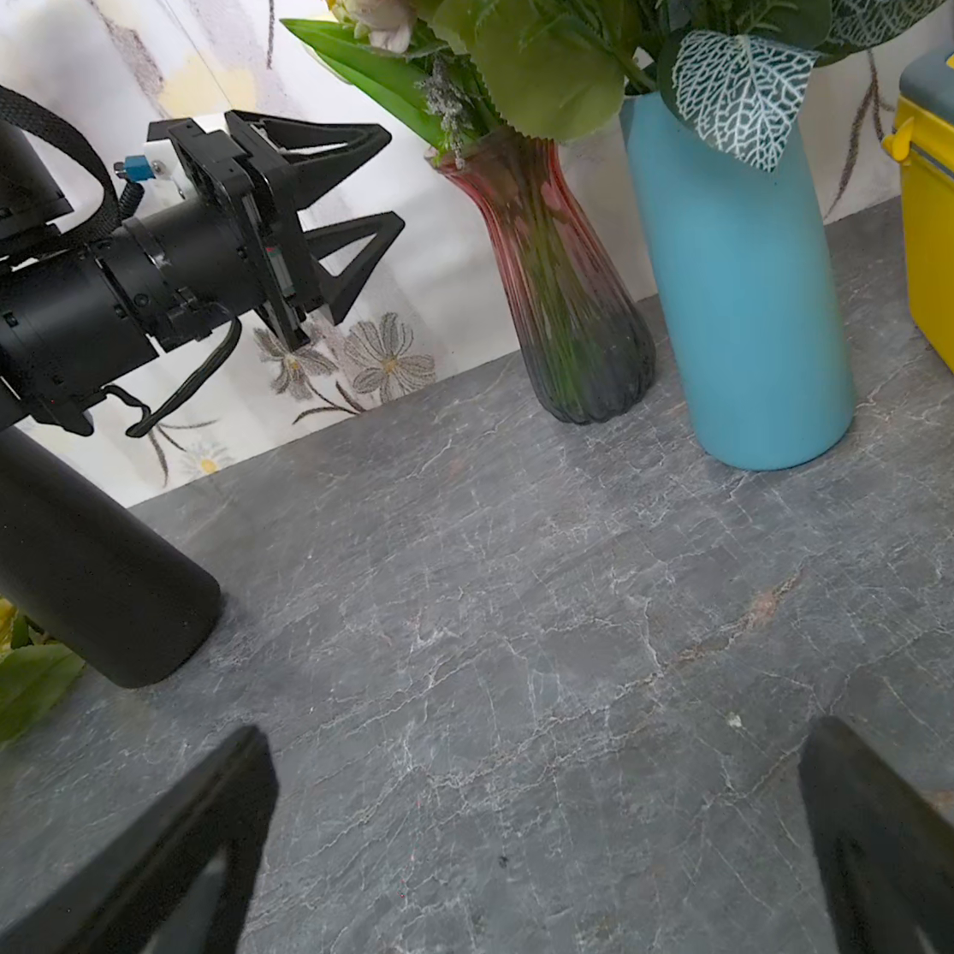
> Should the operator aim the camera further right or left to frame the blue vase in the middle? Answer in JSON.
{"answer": "right"}
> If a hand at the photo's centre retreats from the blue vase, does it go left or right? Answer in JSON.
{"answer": "left"}
